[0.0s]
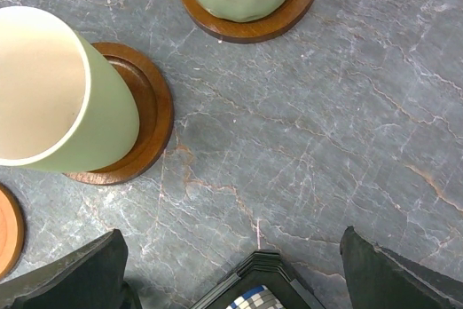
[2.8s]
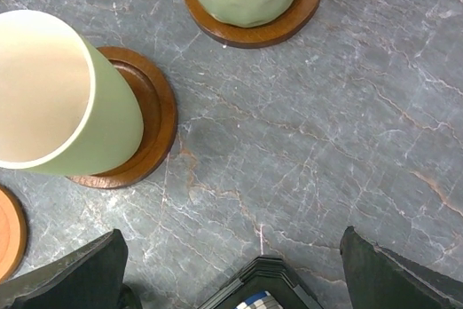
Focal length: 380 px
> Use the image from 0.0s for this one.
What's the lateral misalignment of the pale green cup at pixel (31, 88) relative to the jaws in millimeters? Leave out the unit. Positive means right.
-129
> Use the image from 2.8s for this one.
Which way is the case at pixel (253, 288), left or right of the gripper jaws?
right
